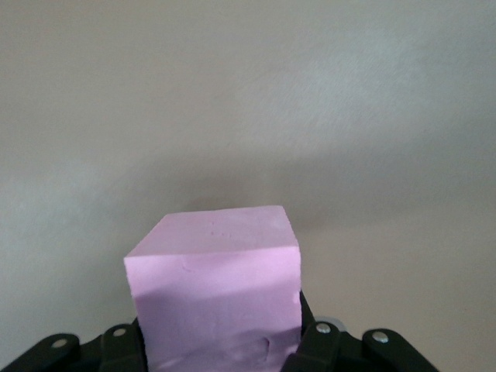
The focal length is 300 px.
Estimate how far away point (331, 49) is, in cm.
24.4
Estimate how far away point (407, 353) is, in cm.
9.5
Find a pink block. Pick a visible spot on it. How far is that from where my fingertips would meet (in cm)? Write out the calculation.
Where the fingertips would meet: pixel (230, 296), depth ≈ 16.4 cm
Pink block: pixel (214, 279), depth ≈ 10.8 cm
Forward = object depth − fingertip depth = 10.8 − 16.4 = -5.6 cm
Right of the fingertips ≈ -0.2 cm
Down from the fingertips ≈ -2.6 cm
Total distance = √(forward² + right² + down²) = √((-5.6)² + (-0.2)² + (-2.6)²) = 6.2 cm
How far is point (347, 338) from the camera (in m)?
0.114
